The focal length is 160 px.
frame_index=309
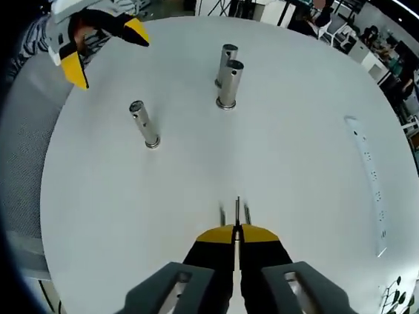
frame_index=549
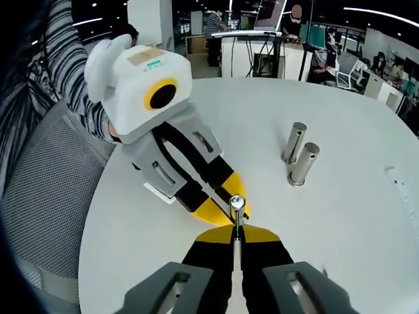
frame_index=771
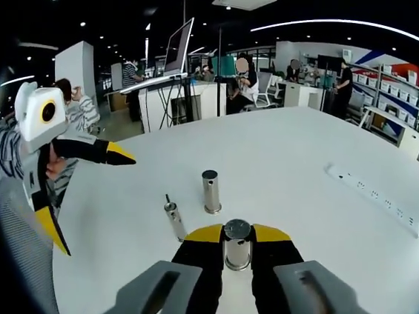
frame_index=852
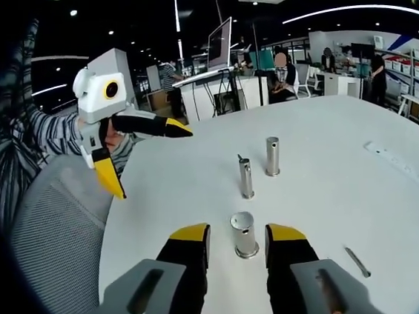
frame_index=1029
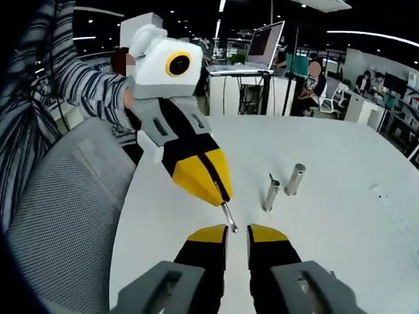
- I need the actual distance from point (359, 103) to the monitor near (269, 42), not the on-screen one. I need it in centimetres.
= 310.4
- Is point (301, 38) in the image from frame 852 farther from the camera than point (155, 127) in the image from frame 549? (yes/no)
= yes
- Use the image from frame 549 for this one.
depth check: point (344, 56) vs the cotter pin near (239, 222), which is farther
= point (344, 56)
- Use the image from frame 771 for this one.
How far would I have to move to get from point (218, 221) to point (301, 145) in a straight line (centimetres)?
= 31.2
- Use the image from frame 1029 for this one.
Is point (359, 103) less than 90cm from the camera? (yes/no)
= no
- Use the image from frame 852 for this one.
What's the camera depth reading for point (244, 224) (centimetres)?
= 11.5
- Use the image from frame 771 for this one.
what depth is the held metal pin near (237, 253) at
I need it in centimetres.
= 11.1
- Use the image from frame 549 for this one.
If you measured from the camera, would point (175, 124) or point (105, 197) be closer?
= point (175, 124)
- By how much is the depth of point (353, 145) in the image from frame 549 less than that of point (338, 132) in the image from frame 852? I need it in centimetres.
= 7.9
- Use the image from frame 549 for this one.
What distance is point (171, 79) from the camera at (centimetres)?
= 9.4
